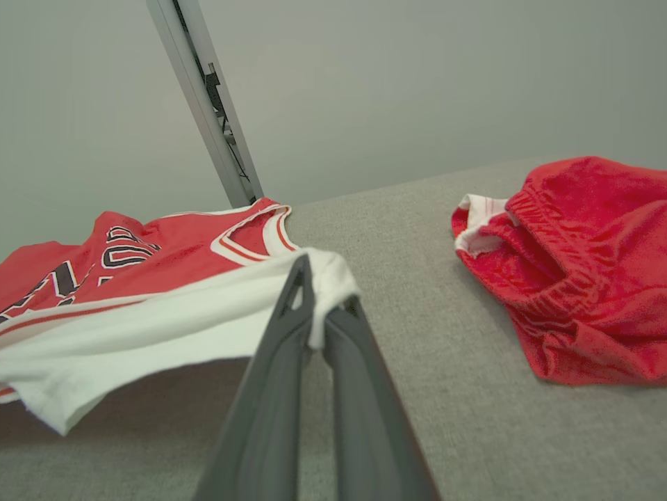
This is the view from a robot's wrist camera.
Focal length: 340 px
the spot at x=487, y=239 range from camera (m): 0.22
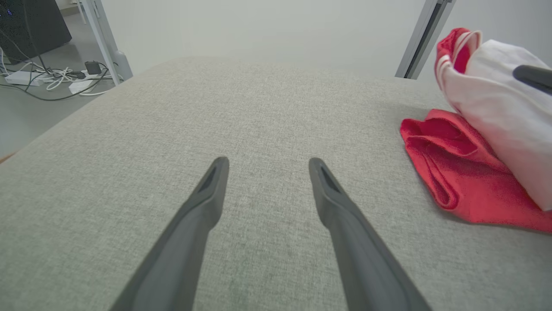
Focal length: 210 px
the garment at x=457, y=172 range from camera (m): 0.17
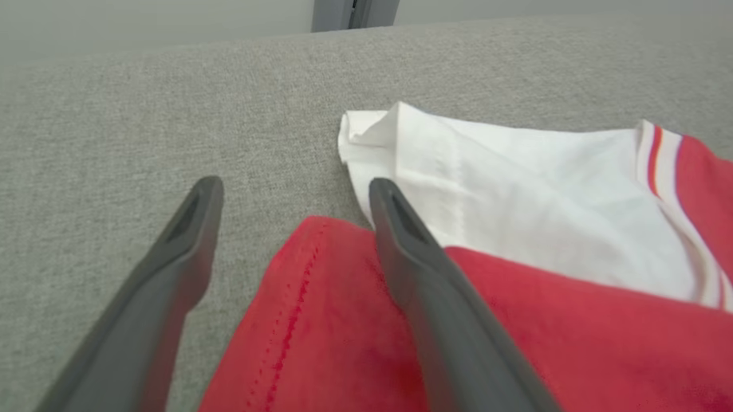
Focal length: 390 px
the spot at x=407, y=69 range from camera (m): 0.20
